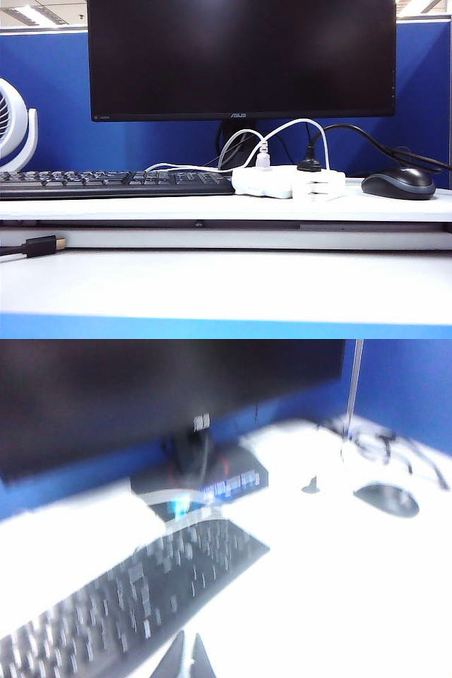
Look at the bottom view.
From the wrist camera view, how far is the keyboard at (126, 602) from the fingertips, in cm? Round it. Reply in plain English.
Measured from the fingertips, the keyboard at (126, 602) is 37 centimeters away.
